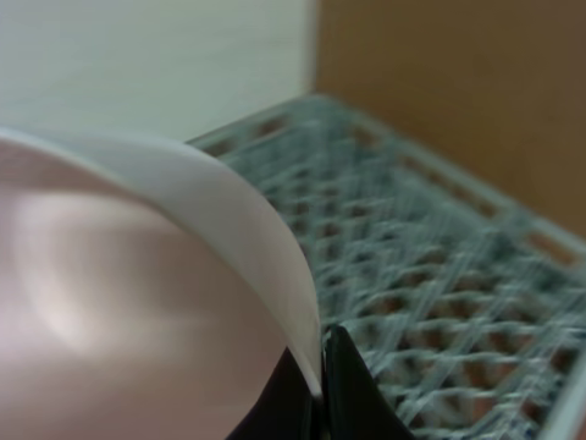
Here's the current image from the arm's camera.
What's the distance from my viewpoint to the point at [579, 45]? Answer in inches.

16.1 inches

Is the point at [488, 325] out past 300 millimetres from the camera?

Yes

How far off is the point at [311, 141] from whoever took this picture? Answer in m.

0.557 metres

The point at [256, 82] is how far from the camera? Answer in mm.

665 millimetres

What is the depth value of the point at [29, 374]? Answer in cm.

13.2 centimetres

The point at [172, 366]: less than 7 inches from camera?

Yes

